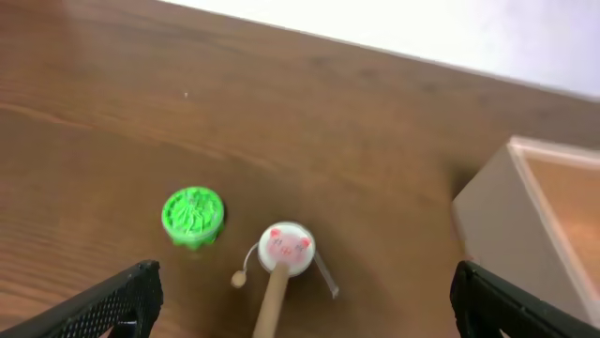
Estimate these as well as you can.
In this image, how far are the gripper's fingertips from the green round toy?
19.1cm.
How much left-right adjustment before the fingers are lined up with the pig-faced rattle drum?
Left by 1.4cm.
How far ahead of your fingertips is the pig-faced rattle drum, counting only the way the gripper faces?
14.1cm.
